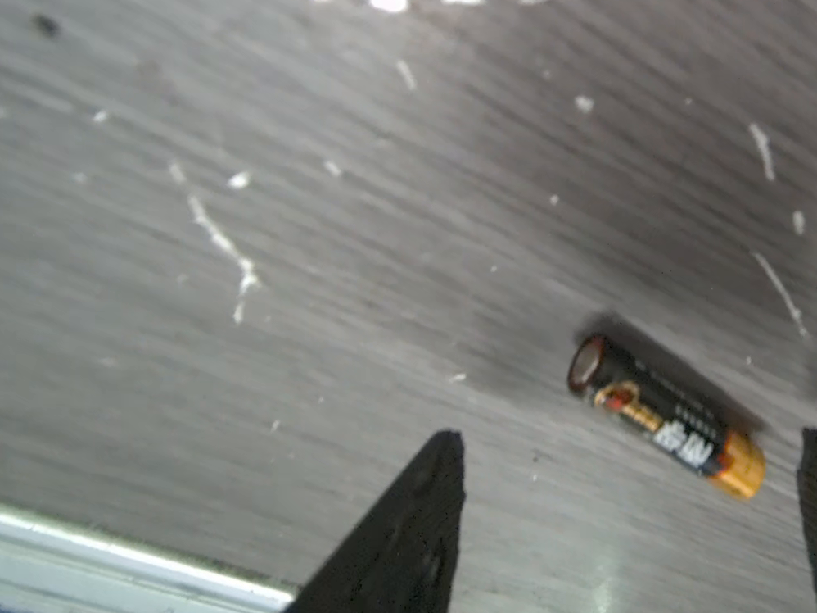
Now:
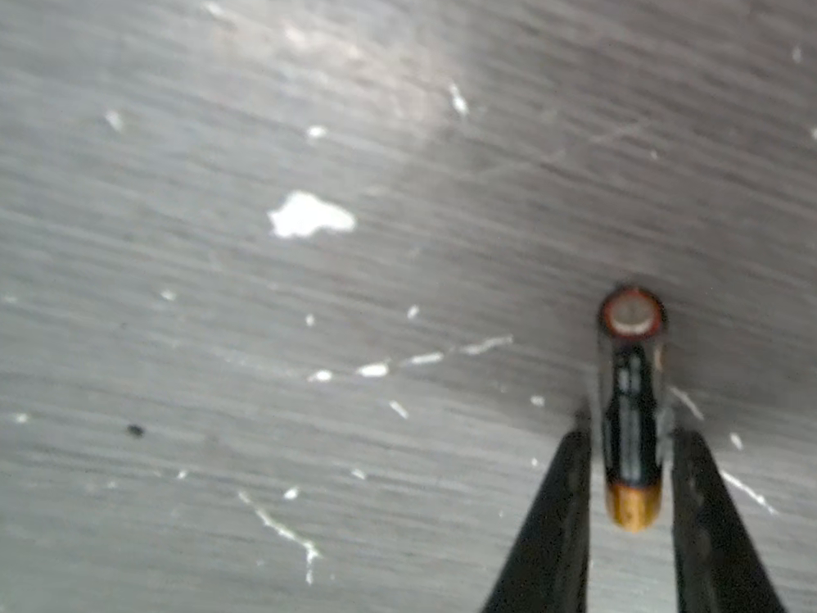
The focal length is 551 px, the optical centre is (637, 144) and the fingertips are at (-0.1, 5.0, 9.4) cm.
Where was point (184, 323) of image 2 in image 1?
out of view
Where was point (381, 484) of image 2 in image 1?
[356, 190]
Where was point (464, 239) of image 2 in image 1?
out of view
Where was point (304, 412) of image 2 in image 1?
[281, 49]
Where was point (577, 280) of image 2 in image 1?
out of view
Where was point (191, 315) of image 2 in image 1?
out of view
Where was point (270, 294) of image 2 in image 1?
out of view
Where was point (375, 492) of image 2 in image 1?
[347, 200]
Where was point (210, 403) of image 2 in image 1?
[157, 3]
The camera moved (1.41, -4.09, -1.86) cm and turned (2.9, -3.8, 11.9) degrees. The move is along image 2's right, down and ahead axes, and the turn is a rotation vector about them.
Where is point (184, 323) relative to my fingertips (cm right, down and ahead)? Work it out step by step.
In image 1: out of view, so can't triangulate
Depth ≈ 8.3 cm
Right of the camera ≈ -6.8 cm
Down from the camera ≈ 2.5 cm
Offset = (right, down, depth) - fingertips = (-6.8, 2.5, 8.3) - (-0.1, 5.0, 9.4) = (-6.7, -2.5, -1.1) cm
Between the fingers? no
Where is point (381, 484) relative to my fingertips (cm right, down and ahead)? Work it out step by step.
In image 1: (356, 190)
Lens distortion: small, but non-square pixels can throw off triangulation
Depth ≈ 10.3 cm
Right of the camera ≈ -4.8 cm
Down from the camera ≈ 5.9 cm
Offset = (right, down, depth) - fingertips = (-4.8, 5.9, 10.3) - (-0.1, 5.0, 9.4) = (-4.7, 0.9, 0.9) cm
Between the fingers? maybe
